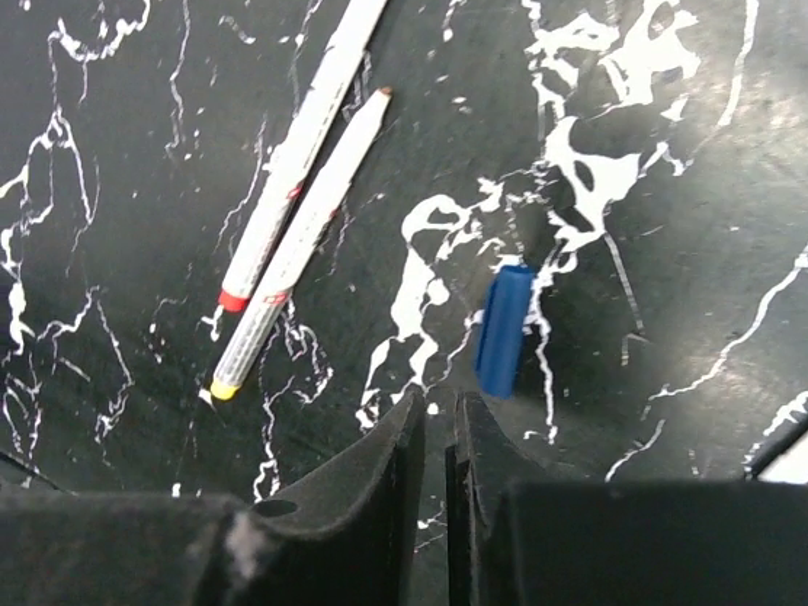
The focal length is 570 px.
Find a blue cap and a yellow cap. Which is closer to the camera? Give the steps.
Blue cap: at (512, 289), depth ≈ 17.3 cm
Yellow cap: at (221, 391), depth ≈ 21.5 cm
Comparison: 17.3 < 21.5
Closer: blue cap
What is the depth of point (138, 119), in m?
0.20
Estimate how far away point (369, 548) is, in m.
0.07
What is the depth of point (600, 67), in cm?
15.4
